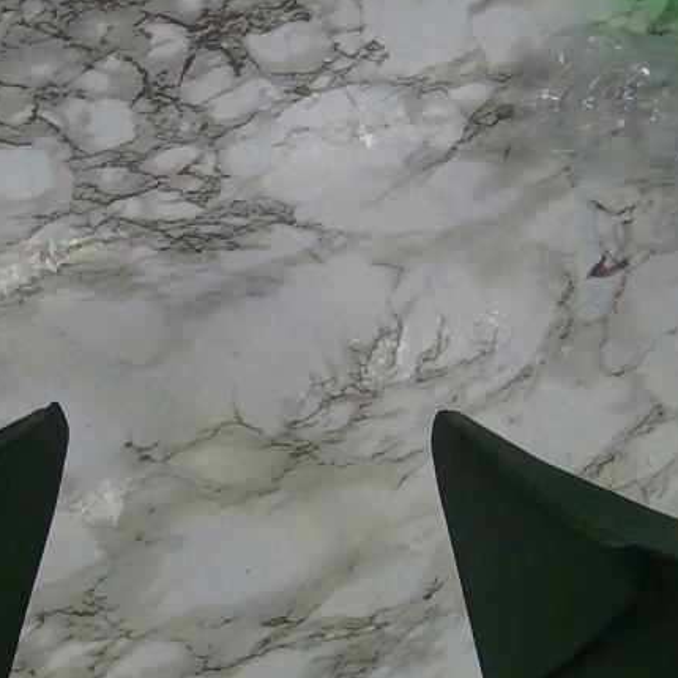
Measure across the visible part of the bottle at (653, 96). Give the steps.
Physical size: about 6.8 cm
Edge pixels: (643, 167), (662, 39)
Size in the image = sqrt((662 - 643)^2 + (167 - 39)^2) = 129 px
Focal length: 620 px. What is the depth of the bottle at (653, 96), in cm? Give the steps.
Distance = focal length * physical size / size in the image = 620 * 6.8 / 129 = 32.7 cm
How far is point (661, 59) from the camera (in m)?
0.333
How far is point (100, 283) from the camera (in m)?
0.280
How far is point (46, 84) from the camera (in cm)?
26.4
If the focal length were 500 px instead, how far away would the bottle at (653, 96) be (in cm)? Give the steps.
Distance = focal length * physical size / size in the image = 500 * 6.8 / 129 = 26.4 cm
